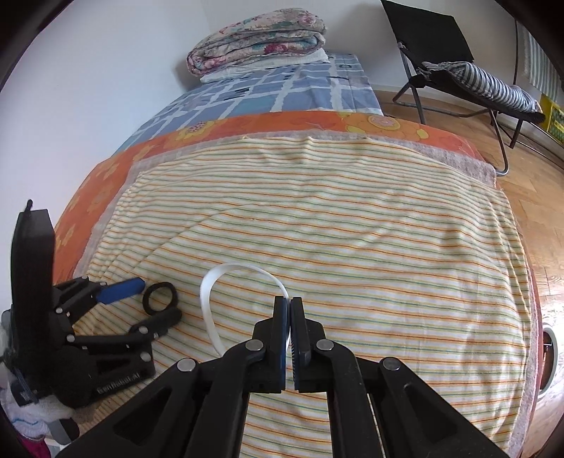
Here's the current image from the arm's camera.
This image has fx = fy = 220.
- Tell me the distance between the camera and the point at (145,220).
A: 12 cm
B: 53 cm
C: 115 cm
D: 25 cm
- D
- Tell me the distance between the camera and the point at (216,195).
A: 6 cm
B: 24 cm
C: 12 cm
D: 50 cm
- B
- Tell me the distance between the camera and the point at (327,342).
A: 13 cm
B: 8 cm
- B
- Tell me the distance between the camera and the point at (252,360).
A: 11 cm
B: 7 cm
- B
